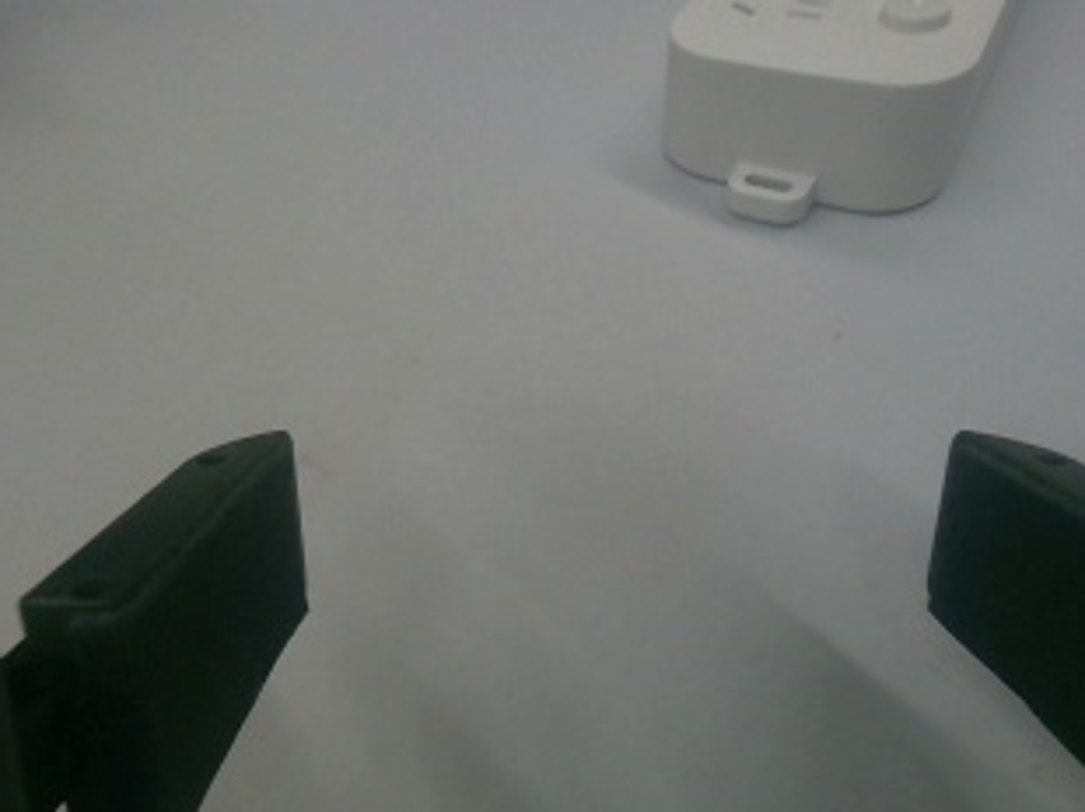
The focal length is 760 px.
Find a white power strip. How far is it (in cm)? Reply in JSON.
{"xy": [824, 89], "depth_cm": 15.5}
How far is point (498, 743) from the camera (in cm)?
10.9
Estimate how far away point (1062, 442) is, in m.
0.131
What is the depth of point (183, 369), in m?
0.166
